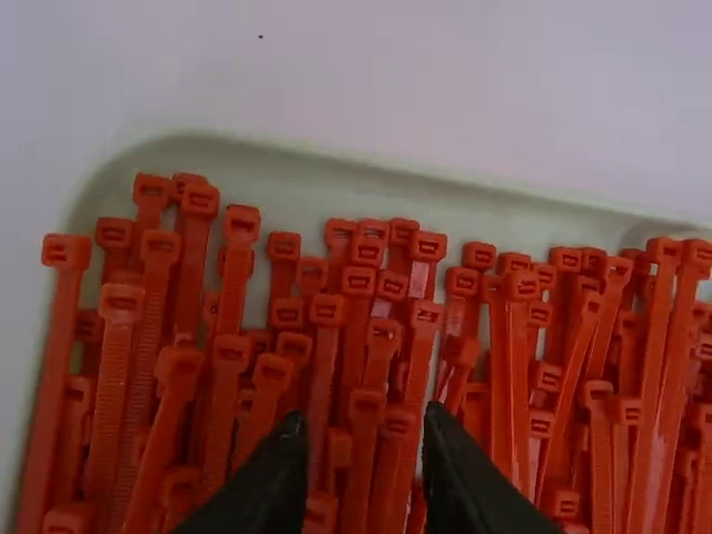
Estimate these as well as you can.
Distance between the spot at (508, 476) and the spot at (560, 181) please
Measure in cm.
11.7 cm
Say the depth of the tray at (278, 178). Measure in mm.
128 mm
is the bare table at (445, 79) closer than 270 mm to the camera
Yep
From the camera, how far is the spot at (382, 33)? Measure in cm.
14.5 cm
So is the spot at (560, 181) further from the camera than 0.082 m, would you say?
Yep
